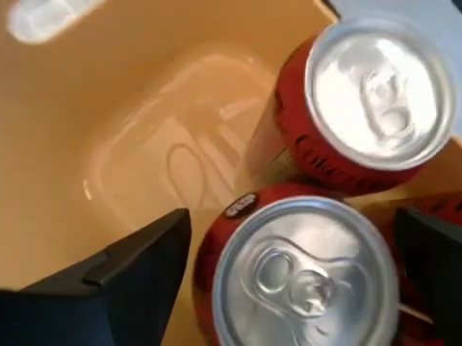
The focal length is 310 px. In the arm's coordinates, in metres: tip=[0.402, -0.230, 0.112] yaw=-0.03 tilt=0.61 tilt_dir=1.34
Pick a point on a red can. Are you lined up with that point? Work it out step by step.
Red can: at (295, 274)
Where the gripper would land, going straight down: (295, 225)
Offset right in the picture ≈ -0.004 m
Offset up in the picture ≈ -0.015 m
Picture right, in the arm's axes = (cos(yaw), sin(yaw)) = (cos(-0.03), sin(-0.03)) = (1.000, -0.030)
Picture up, in the arm's axes = (-sin(yaw), cos(yaw)) = (0.030, 1.000)
Move = offset right × picture right + offset up × picture up = -0.004 × (1.000, -0.030) + (-0.015) × (0.030, 1.000) = (-0.004, -0.015) m
Target = tip + move = (0.402, -0.230) + (-0.004, -0.015) = (0.398, -0.245) m
Distance to move = √((-0.004)² + (-0.015)²) = 0.016 m
Lined up (within 0.02 m)? 0.016 < 0.02, so yes
